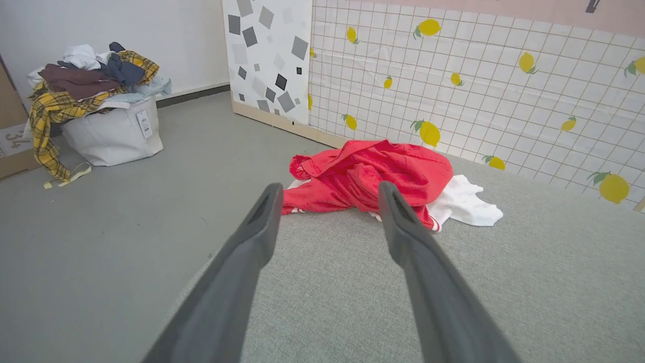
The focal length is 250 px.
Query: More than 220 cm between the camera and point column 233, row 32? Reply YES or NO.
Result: NO.
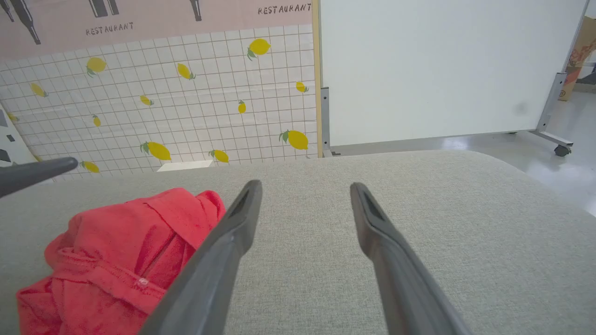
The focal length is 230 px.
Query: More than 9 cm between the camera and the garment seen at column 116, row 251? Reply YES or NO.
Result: YES.
